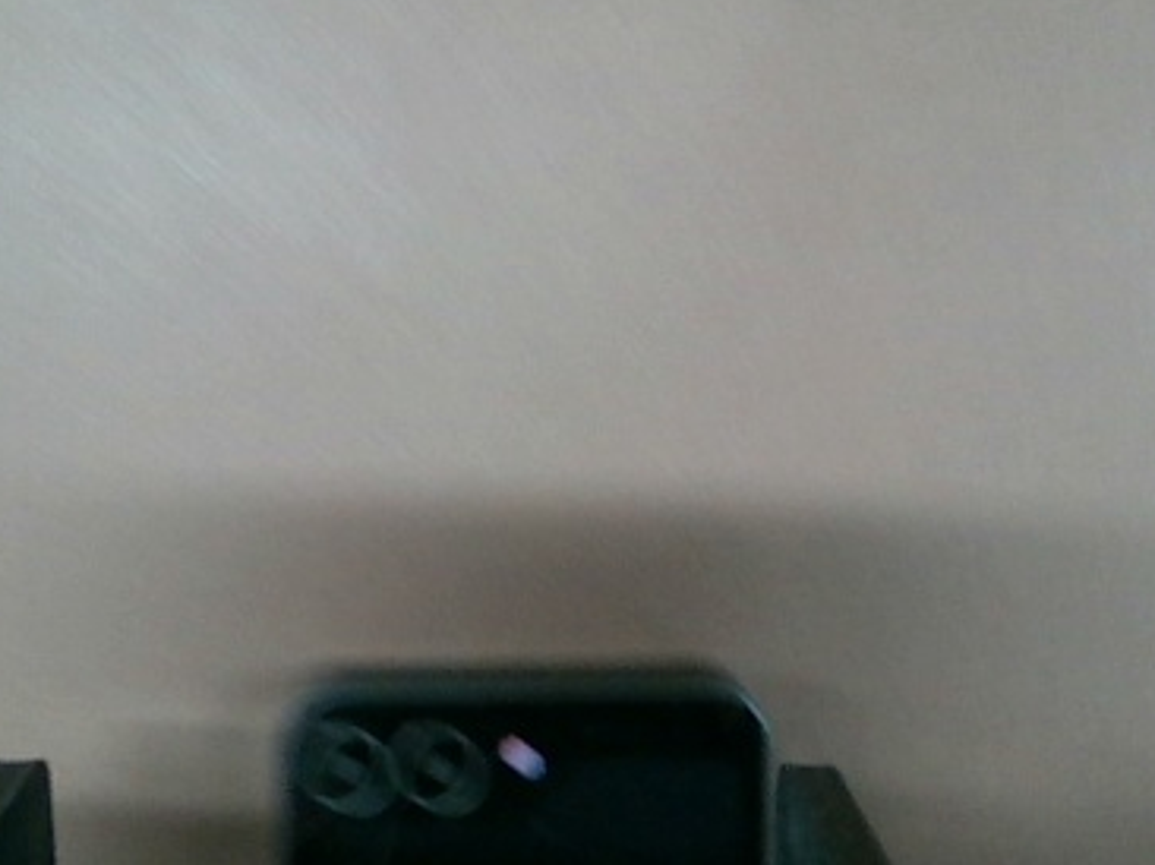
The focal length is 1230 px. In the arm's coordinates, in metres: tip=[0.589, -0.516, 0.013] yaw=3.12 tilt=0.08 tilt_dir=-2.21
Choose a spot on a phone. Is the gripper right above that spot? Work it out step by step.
Phone: at (528, 860)
Where the gripper would land: (417, 767)
Offset right in the picture ~ 0.015 m
Offset up in the picture ~ -0.013 m
Picture right, in the arm's axes = (cos(yaw), sin(yaw)) = (cos(3.12), sin(3.12)) = (-1.000, 0.022)
Picture up, in the arm's axes = (-sin(yaw), cos(yaw)) = (-0.022, -1.000)
Move = offset right * picture right + offset up * picture up = 0.015 * (-1.000, 0.022) + (-0.013) * (-0.022, -1.000) = (-0.015, 0.013) m
Target = tip + move = (0.589, -0.516) + (-0.015, 0.013) = (0.574, -0.503) m
Length of the move = sqrt((-0.015)**2 + 0.013**2) = 0.01985 m
Lined up (within 0.02 m)? 0.01985 < 0.02, so yes
